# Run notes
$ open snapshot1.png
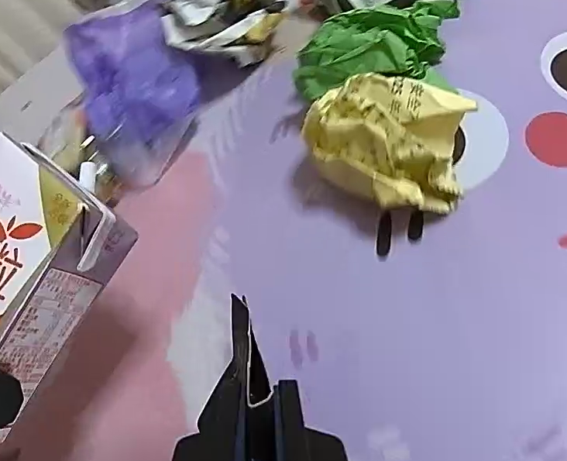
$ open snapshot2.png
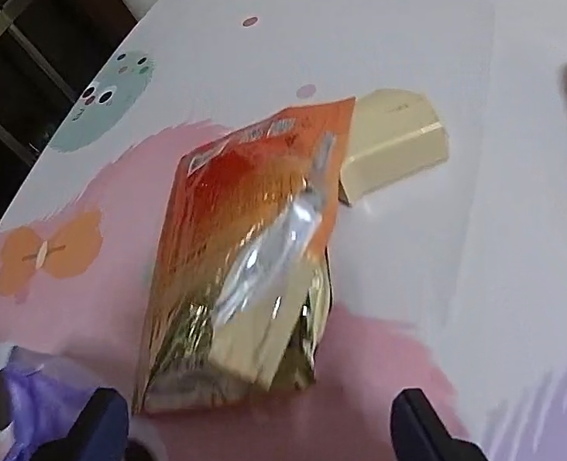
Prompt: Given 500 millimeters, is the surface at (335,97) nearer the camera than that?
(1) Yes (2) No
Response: 1

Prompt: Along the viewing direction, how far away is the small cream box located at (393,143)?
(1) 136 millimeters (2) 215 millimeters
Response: 2

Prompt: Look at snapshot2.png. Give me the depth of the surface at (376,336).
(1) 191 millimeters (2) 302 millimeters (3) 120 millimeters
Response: 1

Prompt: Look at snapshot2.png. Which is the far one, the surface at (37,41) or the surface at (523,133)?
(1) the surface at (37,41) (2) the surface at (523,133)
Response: 1

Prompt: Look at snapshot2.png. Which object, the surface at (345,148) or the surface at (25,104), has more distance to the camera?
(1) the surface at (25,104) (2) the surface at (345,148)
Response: 1

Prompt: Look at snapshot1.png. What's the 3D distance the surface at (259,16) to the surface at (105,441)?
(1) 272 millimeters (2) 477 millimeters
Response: 1

